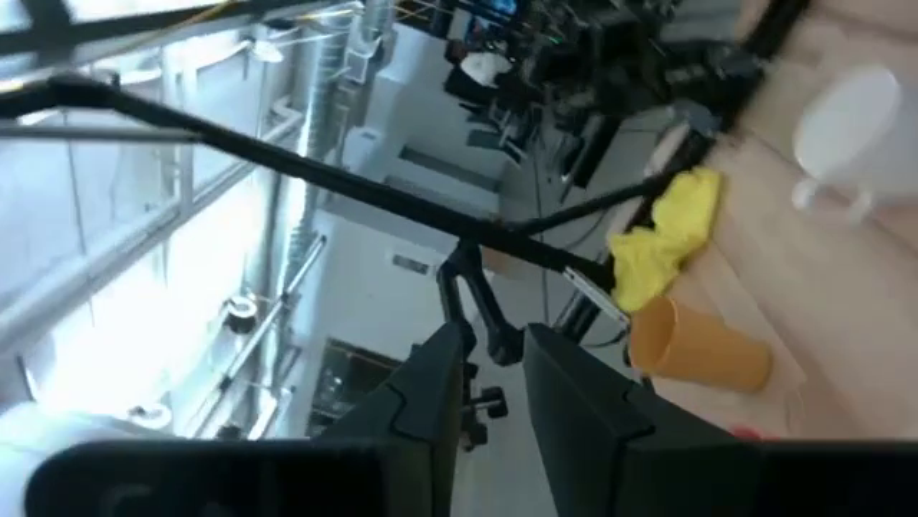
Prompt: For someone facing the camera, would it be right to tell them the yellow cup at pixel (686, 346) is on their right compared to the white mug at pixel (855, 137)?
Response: Yes.

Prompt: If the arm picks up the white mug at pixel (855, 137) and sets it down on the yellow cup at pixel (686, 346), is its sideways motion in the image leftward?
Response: Yes.

